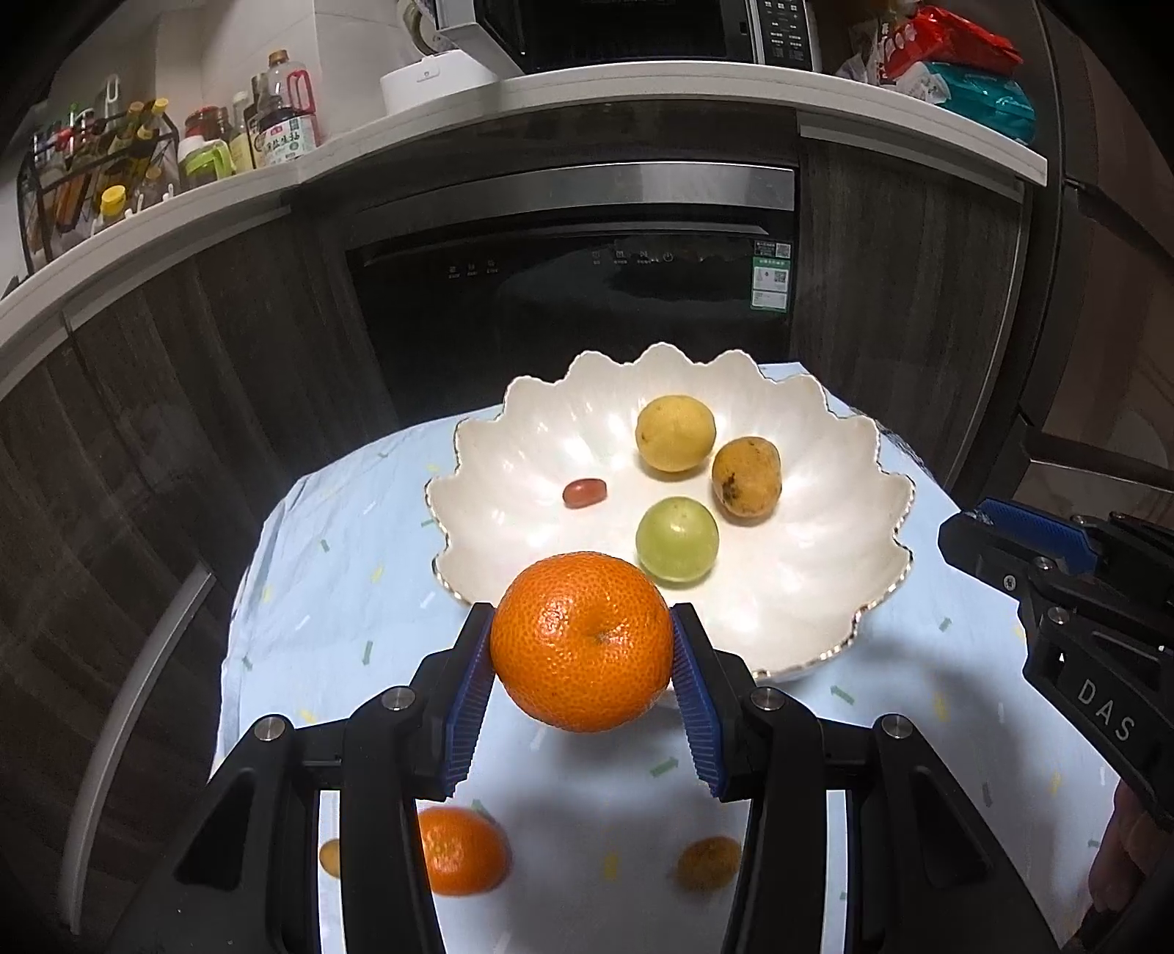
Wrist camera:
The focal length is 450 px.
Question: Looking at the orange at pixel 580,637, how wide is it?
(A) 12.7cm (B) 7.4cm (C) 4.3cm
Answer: (C)

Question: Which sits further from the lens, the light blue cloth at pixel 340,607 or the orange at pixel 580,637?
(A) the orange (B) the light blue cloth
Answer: (B)

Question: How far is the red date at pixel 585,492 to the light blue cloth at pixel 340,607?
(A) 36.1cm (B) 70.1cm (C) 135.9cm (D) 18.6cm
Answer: (D)

